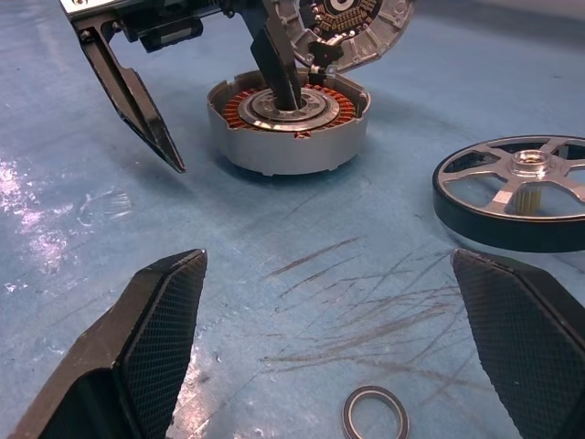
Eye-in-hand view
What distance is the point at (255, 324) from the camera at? approx. 0.138 metres
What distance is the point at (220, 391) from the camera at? approx. 0.119 metres
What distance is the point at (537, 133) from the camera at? approx. 0.244 metres
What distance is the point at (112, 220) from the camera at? approx. 0.181 metres
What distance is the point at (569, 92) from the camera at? approx. 0.292 metres
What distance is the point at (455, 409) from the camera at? approx. 0.115 metres
